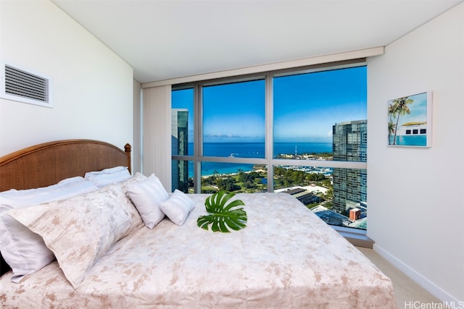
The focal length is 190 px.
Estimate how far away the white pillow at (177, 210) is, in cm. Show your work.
Opposite edges: (161, 203), (182, 224)
Physical size: about 26.2 cm
Apparent size = sqrt((182 - 161)^2 + (224 - 203)^2) = 30 px
Depth = focal length * physical size / apparent size = 190 * 26.2 / 30 = 165.9 cm
